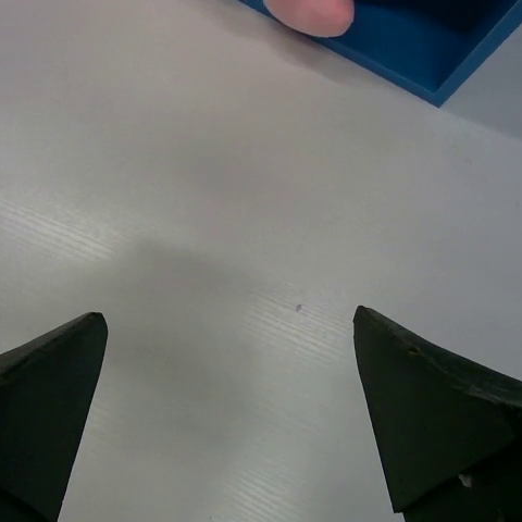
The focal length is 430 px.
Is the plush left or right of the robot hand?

right

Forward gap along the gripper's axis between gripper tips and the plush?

26.5 cm

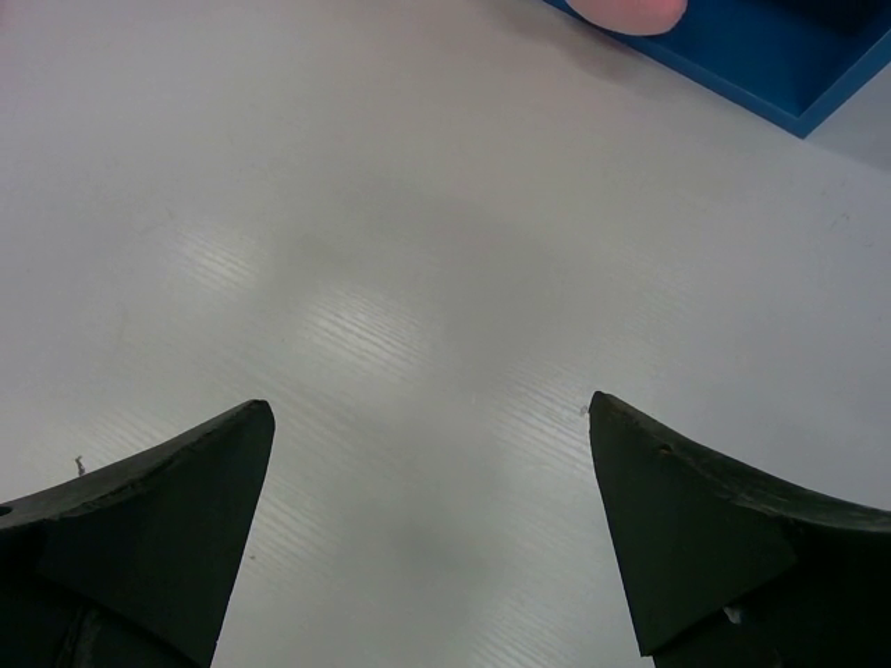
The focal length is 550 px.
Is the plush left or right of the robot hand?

right

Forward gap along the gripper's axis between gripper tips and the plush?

24.0 cm

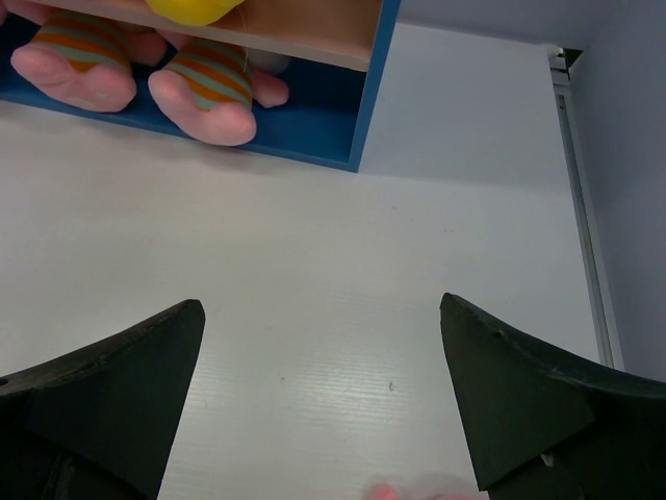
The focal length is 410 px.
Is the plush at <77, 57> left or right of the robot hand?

left

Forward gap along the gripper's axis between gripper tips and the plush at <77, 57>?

28.3 cm

